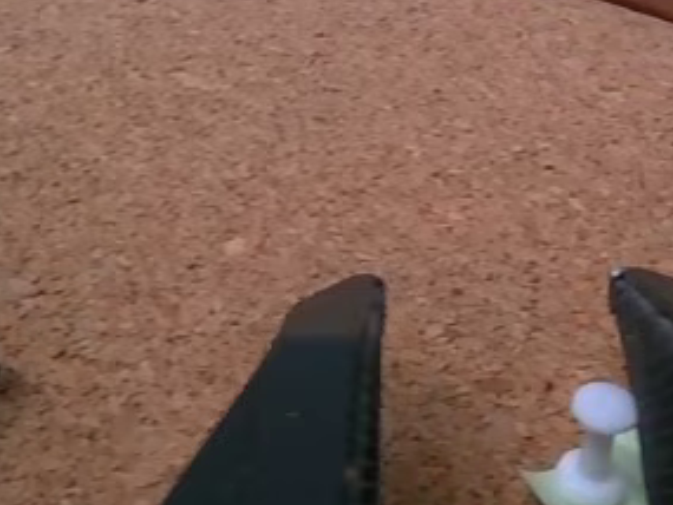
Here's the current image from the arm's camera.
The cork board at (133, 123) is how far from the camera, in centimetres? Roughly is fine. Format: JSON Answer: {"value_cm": 16}
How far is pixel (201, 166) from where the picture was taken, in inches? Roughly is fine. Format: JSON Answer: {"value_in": 6}
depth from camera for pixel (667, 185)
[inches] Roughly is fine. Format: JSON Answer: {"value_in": 5}
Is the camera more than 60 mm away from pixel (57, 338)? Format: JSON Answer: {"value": true}
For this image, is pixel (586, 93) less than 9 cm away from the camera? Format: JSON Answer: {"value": false}
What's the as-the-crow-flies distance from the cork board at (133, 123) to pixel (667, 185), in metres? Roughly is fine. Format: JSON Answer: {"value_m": 0.09}
